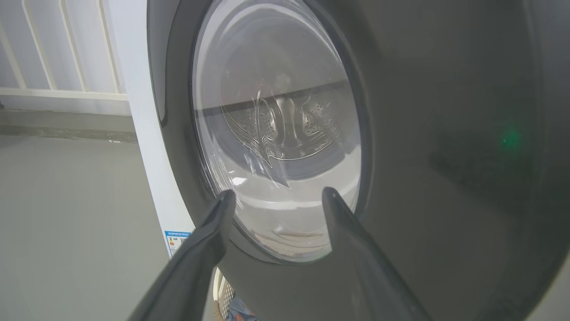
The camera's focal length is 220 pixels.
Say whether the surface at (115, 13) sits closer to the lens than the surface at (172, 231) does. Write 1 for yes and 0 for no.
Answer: 1
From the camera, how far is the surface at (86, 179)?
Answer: 87.6 centimetres
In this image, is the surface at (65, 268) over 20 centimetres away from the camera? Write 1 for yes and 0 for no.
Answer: 1
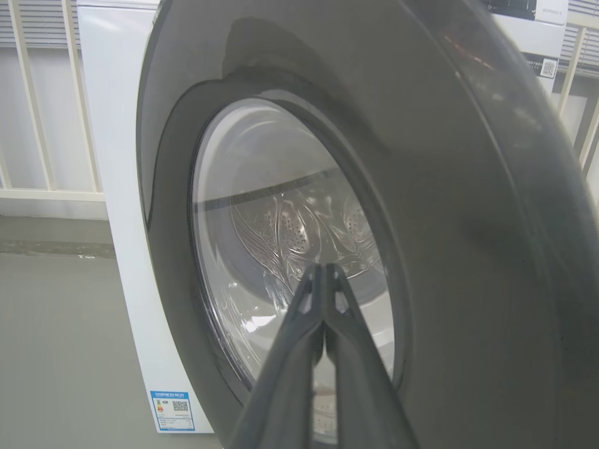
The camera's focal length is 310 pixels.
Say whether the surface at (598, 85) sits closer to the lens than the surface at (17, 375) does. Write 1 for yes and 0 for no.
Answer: 0
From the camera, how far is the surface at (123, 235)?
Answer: 43.5 centimetres
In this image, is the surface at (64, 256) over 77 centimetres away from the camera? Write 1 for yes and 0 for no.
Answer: 1
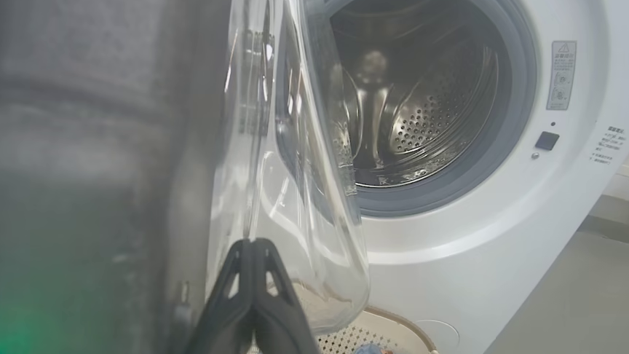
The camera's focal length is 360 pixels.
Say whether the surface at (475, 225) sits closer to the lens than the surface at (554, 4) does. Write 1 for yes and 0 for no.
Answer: 0
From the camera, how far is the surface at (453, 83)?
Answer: 46.8 centimetres
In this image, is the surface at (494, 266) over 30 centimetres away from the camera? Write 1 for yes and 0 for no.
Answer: 1
